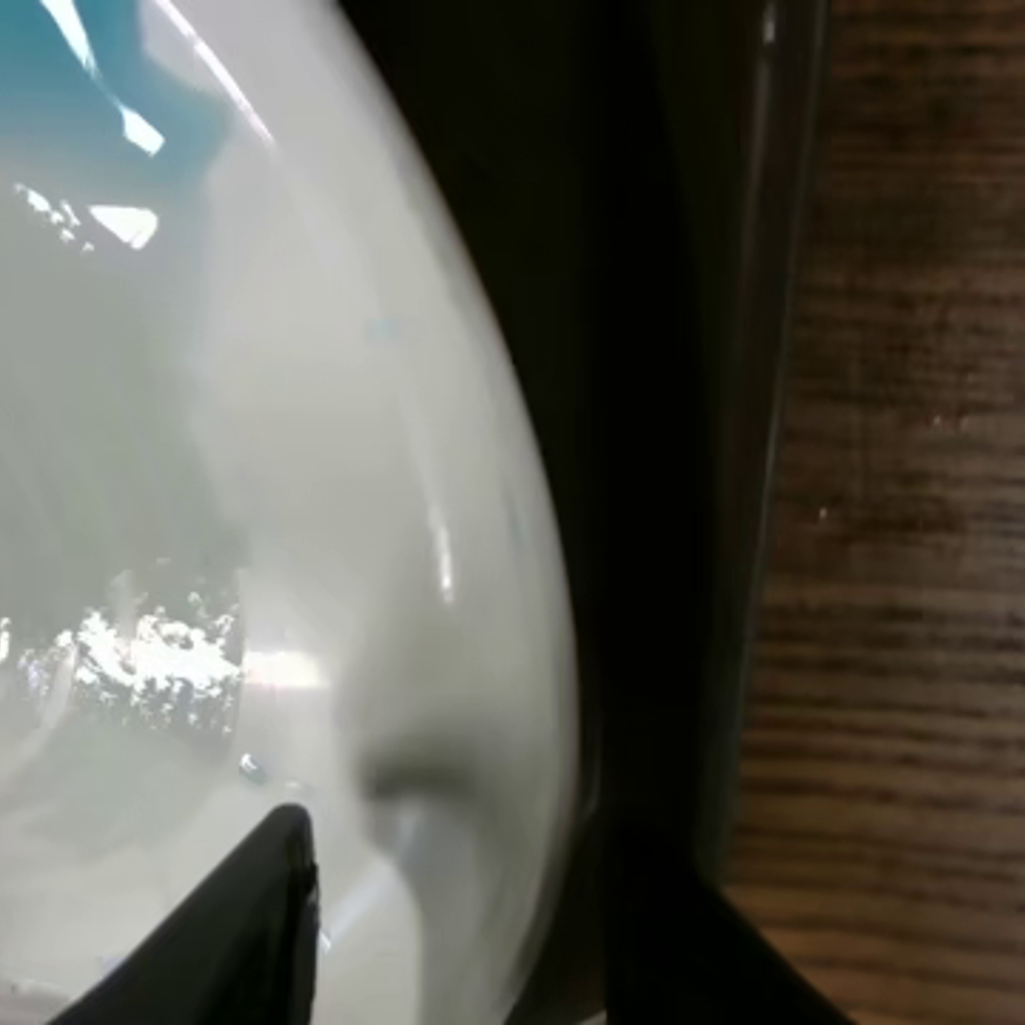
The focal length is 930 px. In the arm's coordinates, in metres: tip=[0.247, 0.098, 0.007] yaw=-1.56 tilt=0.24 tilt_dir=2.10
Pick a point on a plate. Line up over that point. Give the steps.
Plate: at (58, 565)
Where the gripper would land: (477, 772)
Offset right in the image: about -0.050 m
Offset up in the image: about 0.019 m
Image right, in the arm's axes = (cos(yaw), sin(yaw)) = (cos(-1.56), sin(-1.56)) = (0.011, -1.000)
Image up, in the arm's axes = (-sin(yaw), cos(yaw)) = (1.000, 0.011)
Move = offset right * image right + offset up * image up = -0.050 * (0.011, -1.000) + 0.019 * (1.000, 0.011) = (0.018, 0.050) m
New position = tip + move = (0.247, 0.098) + (0.018, 0.050) = (0.265, 0.148) m
Length of the move = sqrt(0.018^2 + 0.050^2) = 0.053 m
Lined up before moving (within 0.02 m)? 0.053 >= 0.02, so no
